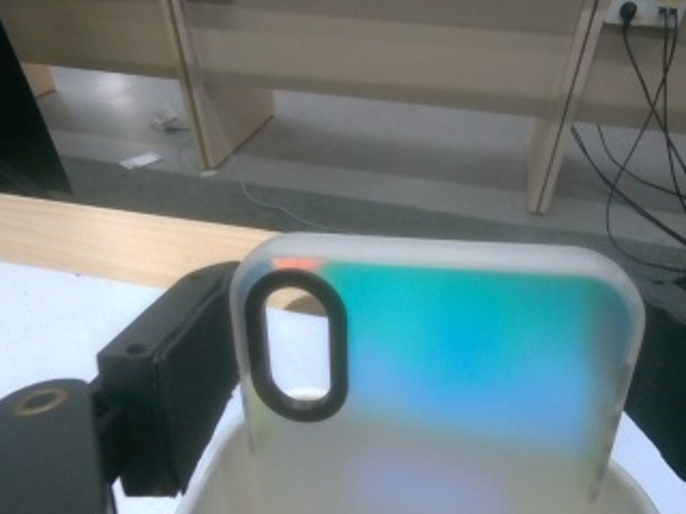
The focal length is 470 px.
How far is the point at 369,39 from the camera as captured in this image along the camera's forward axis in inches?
52.52

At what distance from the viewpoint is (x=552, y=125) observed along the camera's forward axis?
1361 mm

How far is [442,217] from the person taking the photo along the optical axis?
1.49 metres

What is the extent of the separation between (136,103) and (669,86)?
2144 mm

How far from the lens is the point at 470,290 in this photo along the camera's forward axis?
69 millimetres

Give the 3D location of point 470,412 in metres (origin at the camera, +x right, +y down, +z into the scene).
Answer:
(0.022, 0.026, 0.078)

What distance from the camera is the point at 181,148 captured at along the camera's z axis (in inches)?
74.11

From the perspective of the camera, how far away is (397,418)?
0.264ft

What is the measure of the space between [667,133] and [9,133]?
1766mm

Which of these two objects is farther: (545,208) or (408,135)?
(408,135)

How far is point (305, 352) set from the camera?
0.831 feet

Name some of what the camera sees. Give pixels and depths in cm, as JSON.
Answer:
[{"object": "phone case", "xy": [440, 369], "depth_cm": 7.5}]

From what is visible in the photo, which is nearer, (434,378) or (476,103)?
(434,378)

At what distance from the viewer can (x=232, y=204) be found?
1564mm

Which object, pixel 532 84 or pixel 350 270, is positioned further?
pixel 532 84

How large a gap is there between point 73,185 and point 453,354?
1885 mm

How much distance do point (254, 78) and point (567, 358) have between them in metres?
1.58

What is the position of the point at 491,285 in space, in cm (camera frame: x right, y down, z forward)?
(2.2, 0.4, 6.8)
